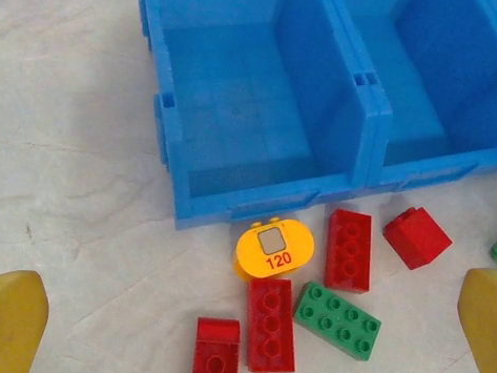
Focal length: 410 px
Which lateral side of the green lego at (330, 316), as seen in the photo, are the fingertips on?
Options: right | left
left
Is it left or right that the red lego at (414, 234) needs to move in order to be horizontally centred in the image?
Options: left | right
left
is the green lego at (330, 316) down or up from the red lego at (414, 234) in the photo? one word answer
Options: down | up
down
